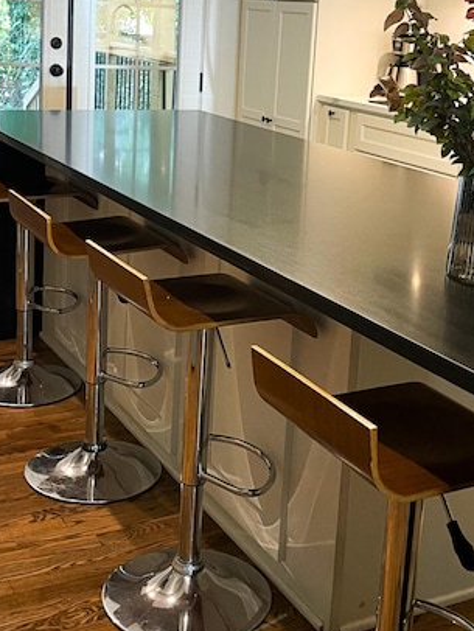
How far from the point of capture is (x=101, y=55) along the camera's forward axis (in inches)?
209

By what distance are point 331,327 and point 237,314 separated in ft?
0.65

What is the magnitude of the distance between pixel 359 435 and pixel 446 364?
185 mm

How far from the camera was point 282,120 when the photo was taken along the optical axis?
535cm

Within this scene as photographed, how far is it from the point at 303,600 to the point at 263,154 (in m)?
1.31

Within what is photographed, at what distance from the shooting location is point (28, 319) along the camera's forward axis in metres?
3.37

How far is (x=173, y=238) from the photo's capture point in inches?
110

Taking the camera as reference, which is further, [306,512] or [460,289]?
[306,512]

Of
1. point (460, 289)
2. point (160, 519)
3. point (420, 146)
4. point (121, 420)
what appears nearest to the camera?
point (460, 289)

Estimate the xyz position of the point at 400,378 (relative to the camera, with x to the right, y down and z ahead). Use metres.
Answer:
(0.34, 0.13, 2.12)

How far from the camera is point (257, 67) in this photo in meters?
5.49

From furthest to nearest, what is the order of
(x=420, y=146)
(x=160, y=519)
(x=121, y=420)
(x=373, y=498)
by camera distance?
1. (x=420, y=146)
2. (x=121, y=420)
3. (x=160, y=519)
4. (x=373, y=498)

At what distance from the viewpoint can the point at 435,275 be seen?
170 cm

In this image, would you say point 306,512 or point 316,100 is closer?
point 306,512

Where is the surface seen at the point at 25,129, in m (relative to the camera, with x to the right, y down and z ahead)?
(-0.68, -0.60, 3.22)

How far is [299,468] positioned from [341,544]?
201 millimetres

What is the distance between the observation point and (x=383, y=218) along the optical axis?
7.15 feet

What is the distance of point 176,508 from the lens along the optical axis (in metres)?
2.78

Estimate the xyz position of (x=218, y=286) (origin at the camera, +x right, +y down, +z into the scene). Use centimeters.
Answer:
(-4, -7, 229)

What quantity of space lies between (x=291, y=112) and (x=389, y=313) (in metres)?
3.92

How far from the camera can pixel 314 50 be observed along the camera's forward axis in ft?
16.4

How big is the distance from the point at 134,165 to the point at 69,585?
1046mm

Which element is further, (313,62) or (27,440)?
(313,62)
